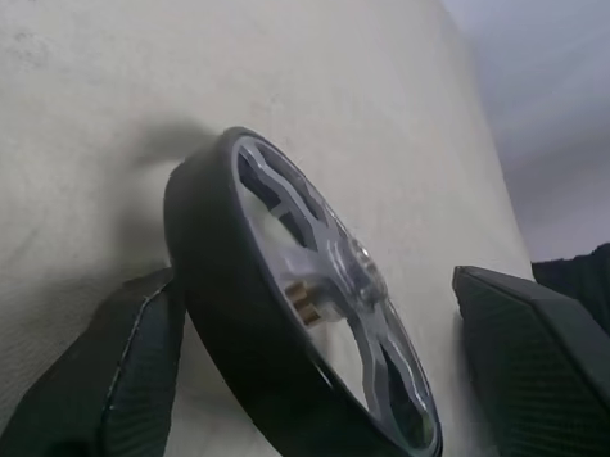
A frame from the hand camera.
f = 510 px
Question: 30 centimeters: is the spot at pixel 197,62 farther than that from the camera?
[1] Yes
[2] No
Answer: [2]

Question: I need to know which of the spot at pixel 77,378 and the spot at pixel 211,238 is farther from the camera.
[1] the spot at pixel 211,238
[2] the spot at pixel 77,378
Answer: [1]

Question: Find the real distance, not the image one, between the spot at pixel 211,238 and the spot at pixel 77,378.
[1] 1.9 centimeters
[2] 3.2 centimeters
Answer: [2]

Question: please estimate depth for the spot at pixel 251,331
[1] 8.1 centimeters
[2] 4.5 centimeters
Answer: [1]

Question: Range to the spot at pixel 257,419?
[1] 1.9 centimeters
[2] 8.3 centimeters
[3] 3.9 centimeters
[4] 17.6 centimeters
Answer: [2]

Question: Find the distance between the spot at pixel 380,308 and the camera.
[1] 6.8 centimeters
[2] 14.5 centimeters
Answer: [2]

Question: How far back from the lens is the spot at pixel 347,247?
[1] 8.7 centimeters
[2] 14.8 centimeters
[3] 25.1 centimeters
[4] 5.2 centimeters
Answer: [2]

